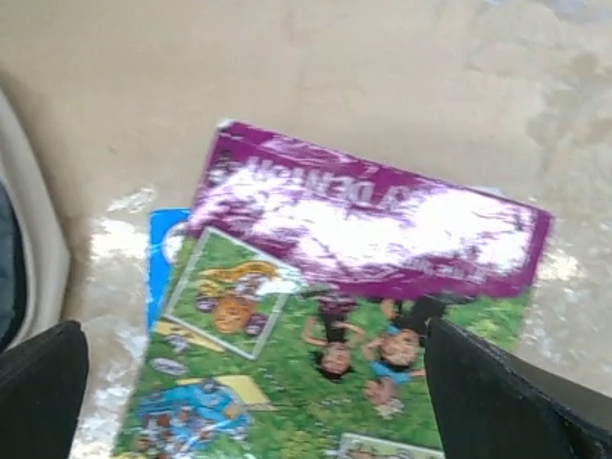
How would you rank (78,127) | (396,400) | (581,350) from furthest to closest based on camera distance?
(78,127) → (581,350) → (396,400)

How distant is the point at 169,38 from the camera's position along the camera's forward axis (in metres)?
0.370

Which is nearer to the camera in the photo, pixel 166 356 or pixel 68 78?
pixel 166 356

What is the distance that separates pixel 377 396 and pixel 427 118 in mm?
188

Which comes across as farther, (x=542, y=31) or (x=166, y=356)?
(x=542, y=31)

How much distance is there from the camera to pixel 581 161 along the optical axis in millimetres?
332

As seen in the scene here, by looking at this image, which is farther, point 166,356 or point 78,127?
point 78,127

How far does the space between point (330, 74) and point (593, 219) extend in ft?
0.554

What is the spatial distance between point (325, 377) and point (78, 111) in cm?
25.7

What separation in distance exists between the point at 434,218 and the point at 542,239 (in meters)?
0.038

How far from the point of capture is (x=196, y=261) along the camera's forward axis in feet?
0.726

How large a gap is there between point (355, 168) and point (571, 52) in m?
0.194

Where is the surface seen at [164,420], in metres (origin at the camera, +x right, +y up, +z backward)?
(-0.053, -0.071, -0.210)

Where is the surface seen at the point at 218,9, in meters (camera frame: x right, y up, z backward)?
(-0.056, 0.138, -0.369)

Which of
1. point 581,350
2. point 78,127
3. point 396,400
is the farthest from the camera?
point 78,127

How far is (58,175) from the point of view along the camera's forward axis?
36.4 centimetres

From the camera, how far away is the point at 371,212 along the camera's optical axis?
219 millimetres

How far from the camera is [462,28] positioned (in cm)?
35.1

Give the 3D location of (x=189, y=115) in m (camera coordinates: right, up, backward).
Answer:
(-0.073, 0.071, -0.360)

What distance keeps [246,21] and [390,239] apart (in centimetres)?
21.1

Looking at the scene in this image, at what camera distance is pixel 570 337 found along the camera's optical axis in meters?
0.317

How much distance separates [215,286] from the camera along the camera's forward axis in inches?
8.64

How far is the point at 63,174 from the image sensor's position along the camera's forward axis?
1.192 ft
